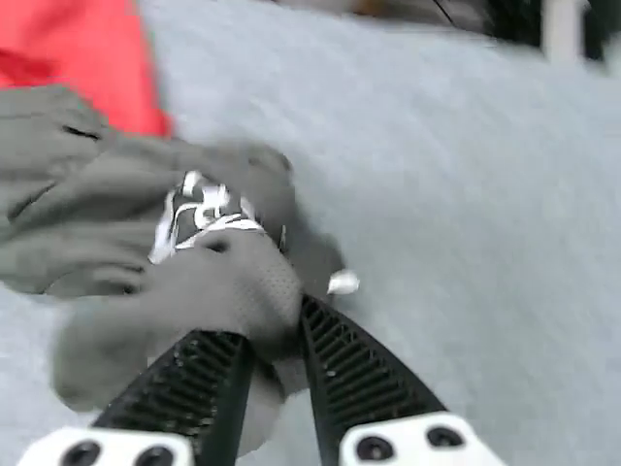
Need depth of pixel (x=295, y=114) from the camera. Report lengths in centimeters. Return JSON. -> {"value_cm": 36.7}
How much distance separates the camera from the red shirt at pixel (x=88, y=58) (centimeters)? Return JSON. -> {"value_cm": 37.3}
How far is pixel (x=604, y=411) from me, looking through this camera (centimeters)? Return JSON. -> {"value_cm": 30.9}
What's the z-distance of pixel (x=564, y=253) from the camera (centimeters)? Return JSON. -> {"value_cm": 33.4}
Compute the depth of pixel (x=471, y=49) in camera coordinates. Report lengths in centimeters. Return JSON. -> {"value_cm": 37.8}
